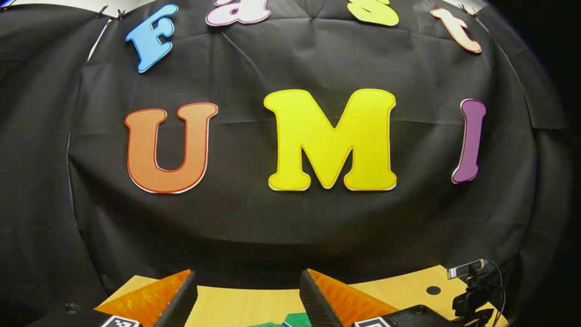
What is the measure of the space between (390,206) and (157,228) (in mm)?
681

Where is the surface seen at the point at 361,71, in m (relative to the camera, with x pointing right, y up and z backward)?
(0.212, 0.298, -0.497)

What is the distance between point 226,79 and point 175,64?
199 millimetres

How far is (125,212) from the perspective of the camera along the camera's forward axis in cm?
45.4

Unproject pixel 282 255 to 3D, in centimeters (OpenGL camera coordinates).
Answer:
(-1.5, -28.6, -50.1)

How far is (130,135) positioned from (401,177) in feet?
2.68

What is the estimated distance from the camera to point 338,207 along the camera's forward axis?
0.50 meters

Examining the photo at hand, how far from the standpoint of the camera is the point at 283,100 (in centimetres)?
49.5

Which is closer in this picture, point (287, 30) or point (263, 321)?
point (263, 321)

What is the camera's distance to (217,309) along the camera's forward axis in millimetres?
362

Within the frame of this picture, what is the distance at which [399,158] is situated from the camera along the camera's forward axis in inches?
20.14

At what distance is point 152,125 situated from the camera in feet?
1.59

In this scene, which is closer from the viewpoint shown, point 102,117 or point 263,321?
point 263,321

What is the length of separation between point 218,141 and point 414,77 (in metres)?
0.63

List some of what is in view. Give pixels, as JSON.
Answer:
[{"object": "small webcam", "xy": [467, 269]}]

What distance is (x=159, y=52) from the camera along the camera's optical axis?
0.48 metres

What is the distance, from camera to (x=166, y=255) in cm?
48.0
